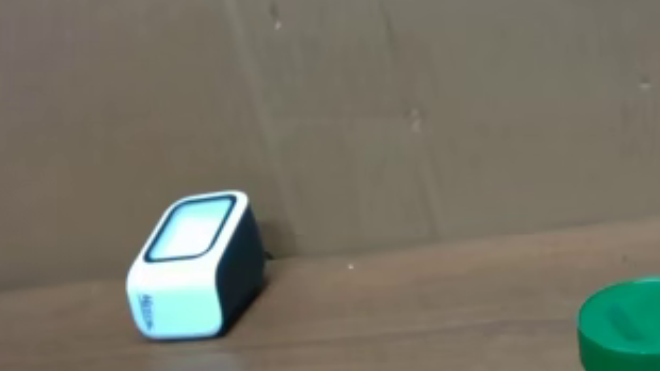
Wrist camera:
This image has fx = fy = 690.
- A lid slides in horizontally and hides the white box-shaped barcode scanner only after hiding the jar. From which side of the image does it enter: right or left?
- right
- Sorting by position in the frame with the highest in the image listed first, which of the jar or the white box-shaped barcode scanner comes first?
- the white box-shaped barcode scanner
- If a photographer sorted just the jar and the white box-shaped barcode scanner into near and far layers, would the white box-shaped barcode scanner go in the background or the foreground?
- the background
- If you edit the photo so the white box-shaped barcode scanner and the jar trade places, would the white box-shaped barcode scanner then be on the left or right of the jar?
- right
